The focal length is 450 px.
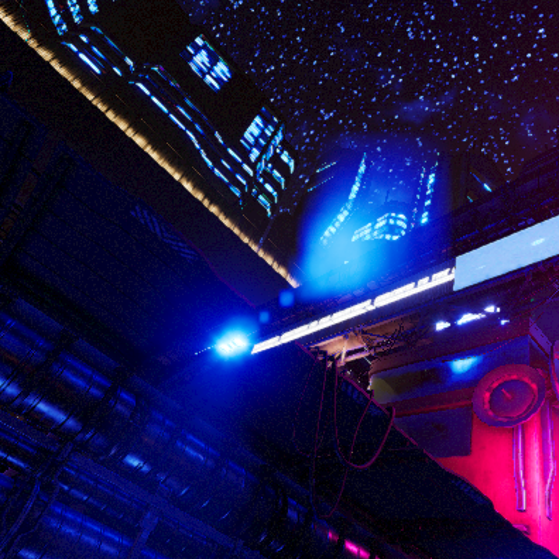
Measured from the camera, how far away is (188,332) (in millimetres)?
9527

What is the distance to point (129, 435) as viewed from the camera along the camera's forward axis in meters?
10.5

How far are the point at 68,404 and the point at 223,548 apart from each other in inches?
232

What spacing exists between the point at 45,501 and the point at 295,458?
6.34 meters

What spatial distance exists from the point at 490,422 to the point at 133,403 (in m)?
21.5

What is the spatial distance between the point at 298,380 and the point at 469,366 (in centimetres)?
2535

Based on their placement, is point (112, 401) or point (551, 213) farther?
point (551, 213)

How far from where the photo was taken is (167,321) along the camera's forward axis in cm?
965

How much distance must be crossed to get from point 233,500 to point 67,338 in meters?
6.02

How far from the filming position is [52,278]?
9.67 meters

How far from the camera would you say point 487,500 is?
35.9ft

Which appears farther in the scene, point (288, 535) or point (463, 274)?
point (463, 274)

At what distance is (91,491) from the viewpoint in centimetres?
1019

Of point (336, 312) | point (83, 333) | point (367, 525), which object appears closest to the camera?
point (83, 333)

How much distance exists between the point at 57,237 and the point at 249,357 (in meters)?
4.52

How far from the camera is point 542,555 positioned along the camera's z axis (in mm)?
12361

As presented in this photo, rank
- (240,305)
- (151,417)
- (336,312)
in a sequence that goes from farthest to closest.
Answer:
1. (336,312)
2. (151,417)
3. (240,305)

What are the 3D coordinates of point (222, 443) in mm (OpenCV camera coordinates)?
(-1630, 4703, 12504)

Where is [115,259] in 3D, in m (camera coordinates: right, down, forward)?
(-3.15, -0.36, 8.63)

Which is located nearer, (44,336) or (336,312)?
(44,336)

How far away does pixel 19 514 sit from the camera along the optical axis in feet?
27.6

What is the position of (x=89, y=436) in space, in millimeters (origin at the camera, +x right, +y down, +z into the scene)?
(-4393, 3665, 10151)

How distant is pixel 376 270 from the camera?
40.5 meters
